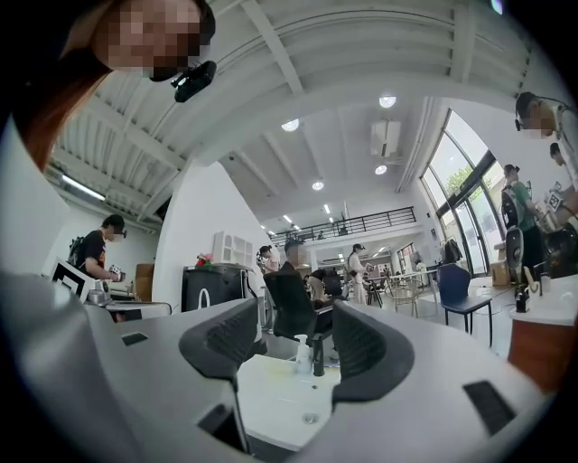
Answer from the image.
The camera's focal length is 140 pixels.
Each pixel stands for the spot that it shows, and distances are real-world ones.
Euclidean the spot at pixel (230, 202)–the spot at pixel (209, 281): 2.67 metres
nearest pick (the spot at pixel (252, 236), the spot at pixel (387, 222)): the spot at pixel (252, 236)
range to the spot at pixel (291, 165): 6.01 metres
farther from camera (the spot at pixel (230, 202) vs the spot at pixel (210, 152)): the spot at pixel (230, 202)
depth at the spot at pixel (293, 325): 1.06 metres
